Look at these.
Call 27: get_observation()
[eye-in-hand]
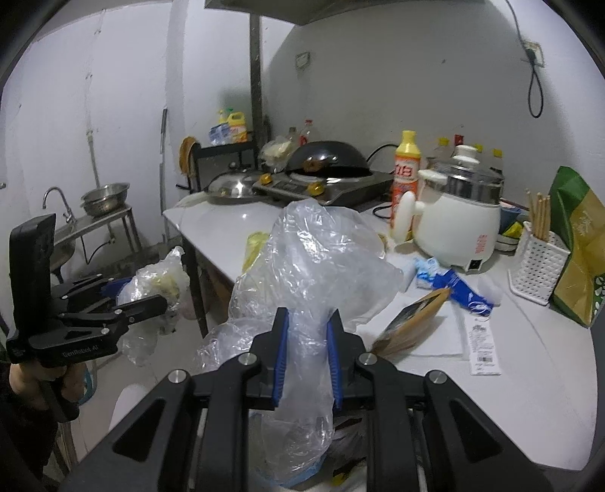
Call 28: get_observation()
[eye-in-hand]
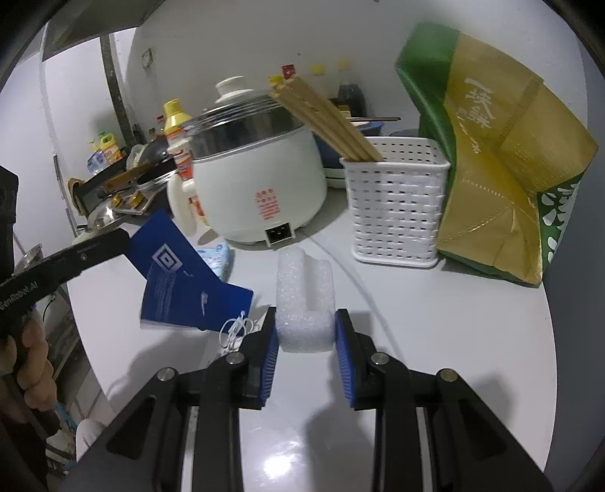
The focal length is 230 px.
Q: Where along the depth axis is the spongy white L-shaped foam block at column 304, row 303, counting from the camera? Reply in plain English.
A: Maybe 11.2 centimetres.
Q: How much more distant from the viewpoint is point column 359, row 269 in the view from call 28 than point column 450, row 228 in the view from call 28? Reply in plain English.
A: Approximately 7.0 centimetres.
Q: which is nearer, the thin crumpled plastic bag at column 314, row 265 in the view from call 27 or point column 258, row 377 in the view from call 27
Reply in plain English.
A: Closer: point column 258, row 377 in the view from call 27
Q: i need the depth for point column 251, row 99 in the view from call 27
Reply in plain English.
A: 106.8 centimetres from the camera.
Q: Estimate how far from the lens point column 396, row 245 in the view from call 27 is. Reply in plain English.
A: Approximately 46.9 centimetres.
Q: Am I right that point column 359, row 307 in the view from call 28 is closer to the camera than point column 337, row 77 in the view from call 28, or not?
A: Yes.
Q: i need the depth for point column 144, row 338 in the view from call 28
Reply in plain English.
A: It's about 22.1 centimetres away.
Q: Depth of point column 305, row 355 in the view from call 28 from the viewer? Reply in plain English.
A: The camera is 18.2 centimetres from point column 305, row 355 in the view from call 28.
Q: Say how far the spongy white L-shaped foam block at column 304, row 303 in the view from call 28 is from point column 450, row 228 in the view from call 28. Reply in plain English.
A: Around 15.1 centimetres.
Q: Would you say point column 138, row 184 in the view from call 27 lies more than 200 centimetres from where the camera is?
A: No.
